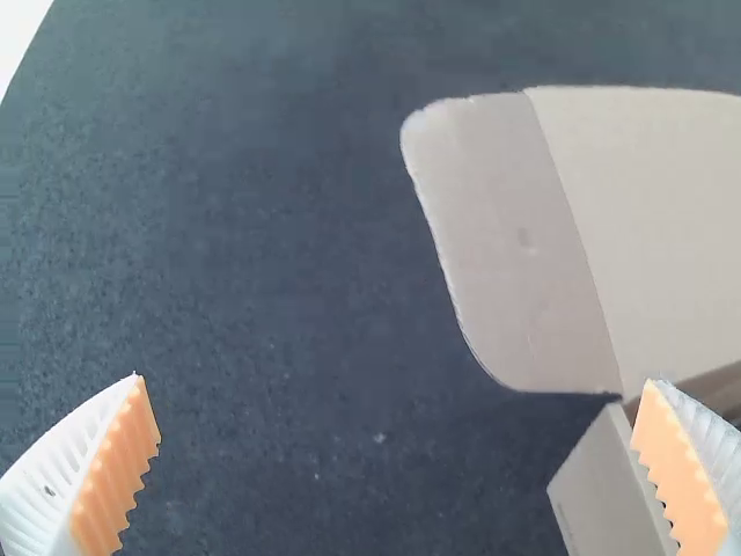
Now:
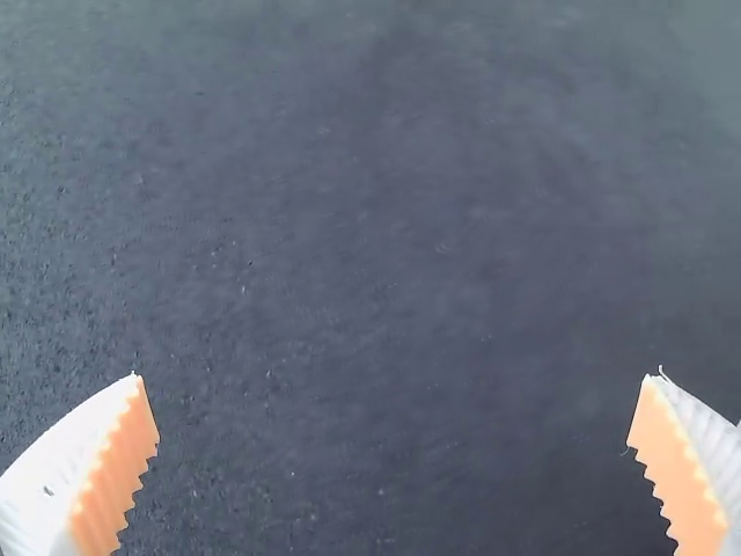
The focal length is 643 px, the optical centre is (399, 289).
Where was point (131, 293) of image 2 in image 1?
[158, 243]
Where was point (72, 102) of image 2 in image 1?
[114, 134]
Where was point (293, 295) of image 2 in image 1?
[274, 233]
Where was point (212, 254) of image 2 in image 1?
[216, 213]
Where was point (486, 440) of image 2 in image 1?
[423, 317]
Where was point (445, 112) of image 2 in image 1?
[393, 108]
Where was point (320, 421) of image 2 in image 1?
[291, 309]
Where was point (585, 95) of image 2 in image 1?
[516, 82]
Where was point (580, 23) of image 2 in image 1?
[517, 32]
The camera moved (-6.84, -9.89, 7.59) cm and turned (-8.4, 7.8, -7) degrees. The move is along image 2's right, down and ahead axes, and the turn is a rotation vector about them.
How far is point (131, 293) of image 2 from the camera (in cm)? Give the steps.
Same point in image 1: (158, 243)
Lens distortion: too large to triangulate
Depth: about 24.8 cm
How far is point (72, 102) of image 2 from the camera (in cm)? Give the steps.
Same point in image 1: (114, 134)
Lens distortion: too large to triangulate
Depth: about 28.5 cm
